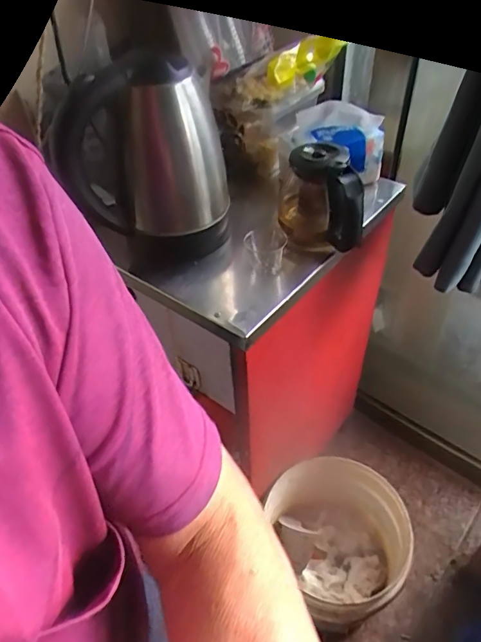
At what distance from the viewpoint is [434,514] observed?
1108 millimetres

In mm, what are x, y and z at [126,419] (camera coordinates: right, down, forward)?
(-61, 53, 257)

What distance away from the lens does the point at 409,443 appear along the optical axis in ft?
4.134

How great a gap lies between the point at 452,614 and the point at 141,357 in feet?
3.173

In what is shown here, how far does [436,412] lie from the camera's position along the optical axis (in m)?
1.486

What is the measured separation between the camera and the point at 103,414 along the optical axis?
9.77 inches

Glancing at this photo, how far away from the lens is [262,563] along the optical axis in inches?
11.14

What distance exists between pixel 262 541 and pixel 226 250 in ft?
1.636

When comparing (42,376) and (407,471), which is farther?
(407,471)

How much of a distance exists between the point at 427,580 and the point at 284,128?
0.953m

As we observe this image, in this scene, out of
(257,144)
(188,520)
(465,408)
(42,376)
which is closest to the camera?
(42,376)

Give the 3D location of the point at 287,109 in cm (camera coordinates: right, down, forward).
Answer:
(7.6, -34.5, 78.4)

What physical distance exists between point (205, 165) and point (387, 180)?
0.361 meters

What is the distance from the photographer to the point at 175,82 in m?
0.576

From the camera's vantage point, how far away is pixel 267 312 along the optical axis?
576 mm

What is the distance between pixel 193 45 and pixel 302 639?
2.594 feet

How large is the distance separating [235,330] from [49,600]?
0.373 meters

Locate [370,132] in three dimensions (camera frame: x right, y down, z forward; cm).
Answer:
(21.5, -31.2, 80.0)

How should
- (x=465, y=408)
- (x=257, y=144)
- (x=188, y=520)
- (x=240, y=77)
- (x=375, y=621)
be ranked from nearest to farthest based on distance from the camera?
(x=188, y=520) → (x=240, y=77) → (x=257, y=144) → (x=375, y=621) → (x=465, y=408)

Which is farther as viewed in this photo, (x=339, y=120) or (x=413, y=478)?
(x=413, y=478)

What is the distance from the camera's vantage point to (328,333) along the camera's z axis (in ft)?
2.658

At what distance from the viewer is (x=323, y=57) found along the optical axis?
2.660ft

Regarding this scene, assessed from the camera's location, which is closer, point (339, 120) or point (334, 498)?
point (339, 120)
